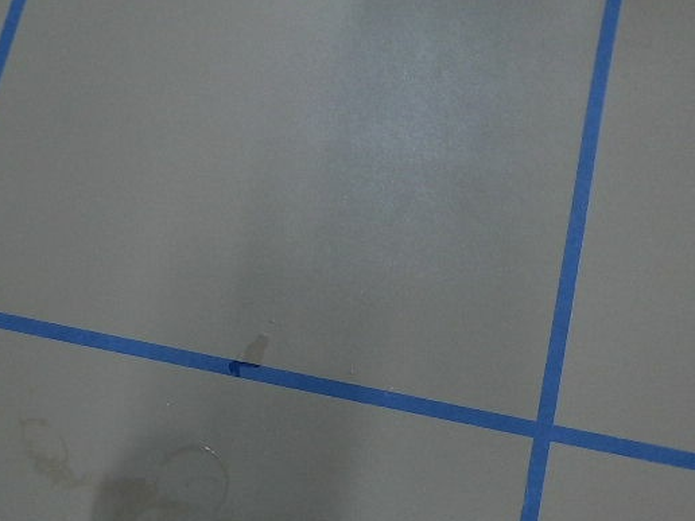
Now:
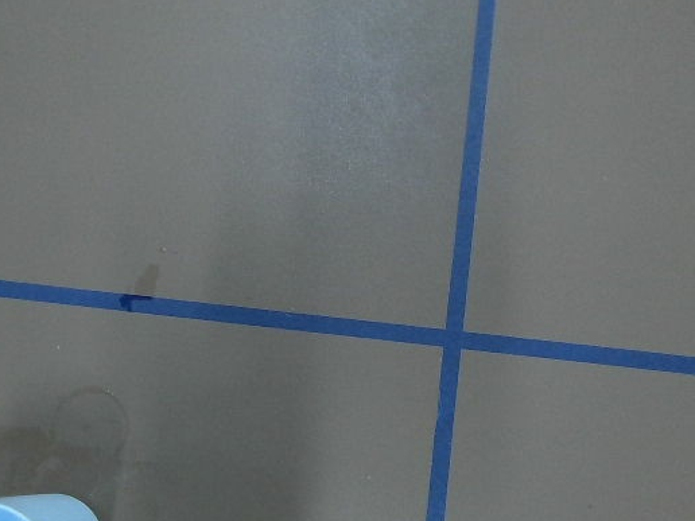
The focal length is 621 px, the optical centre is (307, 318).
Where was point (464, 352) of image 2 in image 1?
[552, 444]
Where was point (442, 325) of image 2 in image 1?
[533, 416]
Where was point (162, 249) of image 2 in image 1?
[272, 321]
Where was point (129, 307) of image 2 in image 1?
[238, 373]
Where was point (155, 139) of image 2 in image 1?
[273, 218]
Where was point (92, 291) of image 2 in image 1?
[203, 355]
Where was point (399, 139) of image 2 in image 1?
[502, 236]
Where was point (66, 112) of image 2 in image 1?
[193, 186]
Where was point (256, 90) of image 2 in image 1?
[370, 180]
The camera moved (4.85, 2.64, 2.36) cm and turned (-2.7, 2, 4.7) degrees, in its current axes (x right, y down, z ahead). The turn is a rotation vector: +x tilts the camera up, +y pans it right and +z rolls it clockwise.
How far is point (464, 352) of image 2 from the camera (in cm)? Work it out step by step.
In image 1: (552, 444)
Lens distortion: small
Without the rotation = (552, 444) rotated by (2.7, -2, -4.7) degrees = (534, 393)
Disparity in x = 534 - 464 = 70 px
Pixels from centre = 534 - 307 = 227 px
Depth = (focal length · move right - pixels from centre · move ahead) / disparity = (621 · 4.85 - 227 · 2.36) / 70 = (3011.85 - 535.72) / 70 = 2476.13 / 70 = 35.4 cm
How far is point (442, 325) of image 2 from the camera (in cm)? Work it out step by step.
In image 1: (533, 416)
Lens distortion: small
Without the rotation = (533, 416) rotated by (2.7, -2, -4.7) degrees = (514, 368)
Disparity in x = 514 - 442 = 72 px
Pixels from centre = 514 - 307 = 207 px
Depth = (focal length · move right - pixels from centre · move ahead) / disparity = (621 · 4.85 - 207 · 2.36) / 72 = (3011.85 - 488.52) / 72 = 2523.33 / 72 = 35.0 cm
